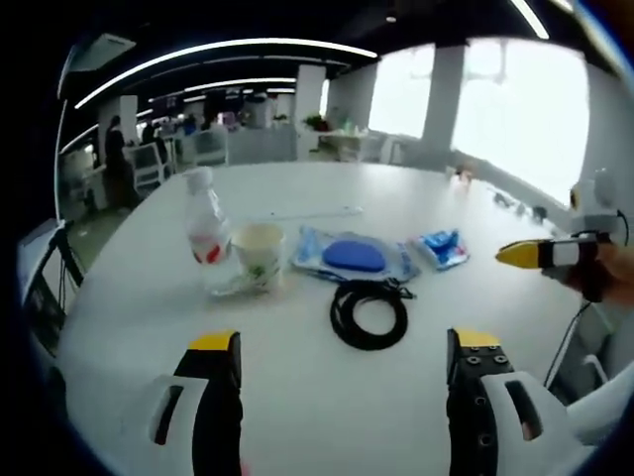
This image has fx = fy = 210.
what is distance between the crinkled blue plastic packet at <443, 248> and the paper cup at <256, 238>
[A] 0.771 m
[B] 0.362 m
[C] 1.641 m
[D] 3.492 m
B
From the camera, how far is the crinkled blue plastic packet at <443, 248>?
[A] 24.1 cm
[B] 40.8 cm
B
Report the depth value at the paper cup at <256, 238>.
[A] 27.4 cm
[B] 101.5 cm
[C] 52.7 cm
A
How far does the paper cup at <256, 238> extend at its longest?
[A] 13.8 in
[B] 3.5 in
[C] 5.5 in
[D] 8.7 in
B
